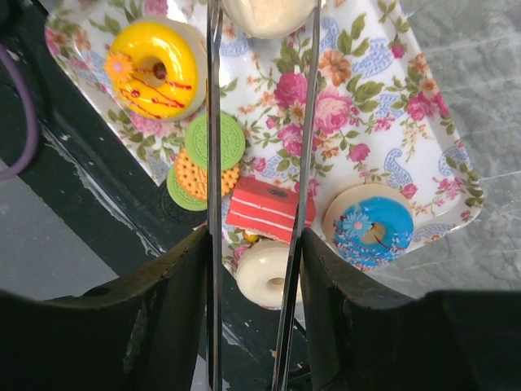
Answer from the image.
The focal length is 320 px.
I want the one farther from the camera, the white doughnut at <261, 270> or the yellow doughnut at <156, 57>.
Answer: white doughnut
Would you say the yellow doughnut at <156, 57> is wider than 11cm? Answer yes or no.
Answer: No
What's the distance to the floral tray at <384, 126> from the camera position in centimeters? Just the number.
Answer: 24.1
